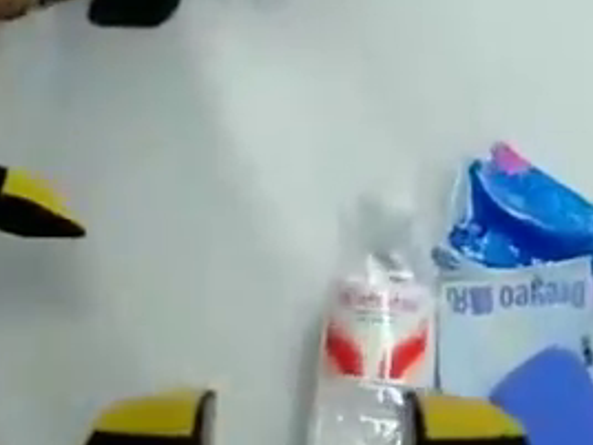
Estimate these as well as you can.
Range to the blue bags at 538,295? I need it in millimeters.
242 mm.
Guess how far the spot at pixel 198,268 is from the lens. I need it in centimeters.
27.3 cm.
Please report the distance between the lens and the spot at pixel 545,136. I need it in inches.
13.2 in.
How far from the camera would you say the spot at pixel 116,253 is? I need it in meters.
0.276 m.
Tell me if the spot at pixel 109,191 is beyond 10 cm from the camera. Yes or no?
Yes.
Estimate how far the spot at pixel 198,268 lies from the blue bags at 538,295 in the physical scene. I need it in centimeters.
20.2 cm.
